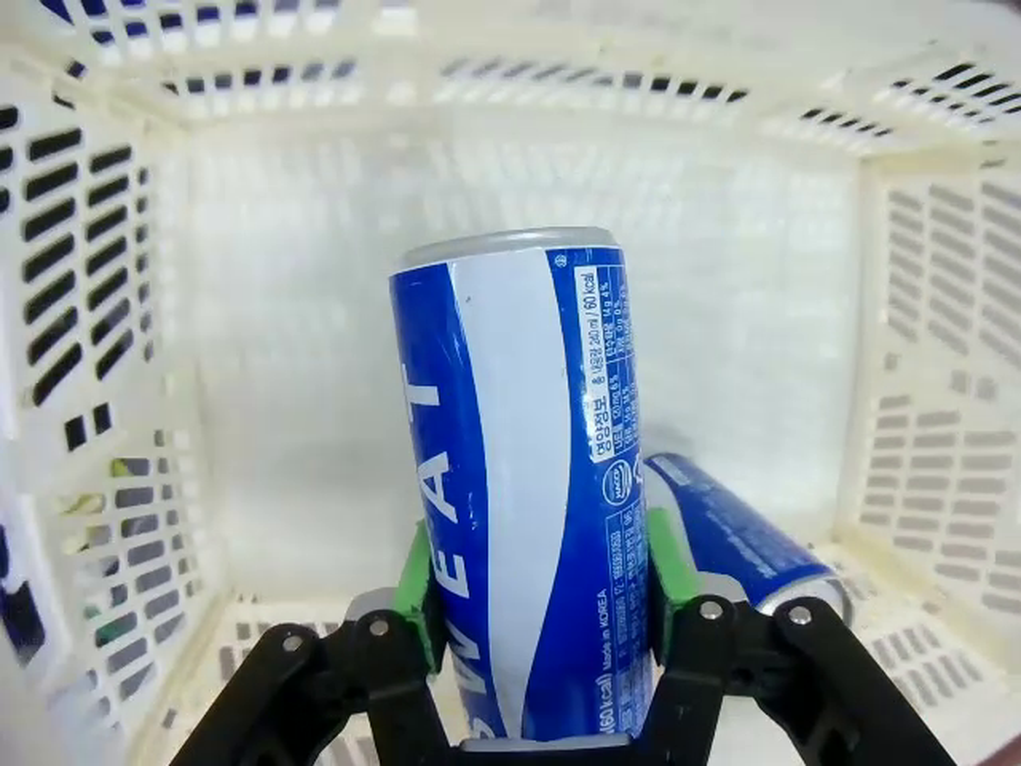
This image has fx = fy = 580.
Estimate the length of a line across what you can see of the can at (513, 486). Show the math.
Real span ≈ 4.2 cm
Edges: (424, 495), (635, 476)
Span in the image = √((635 - 424)² + (495 - 476)²) = 212 px
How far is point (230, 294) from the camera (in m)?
0.24
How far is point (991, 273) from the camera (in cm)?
19.5
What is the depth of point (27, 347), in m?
0.12
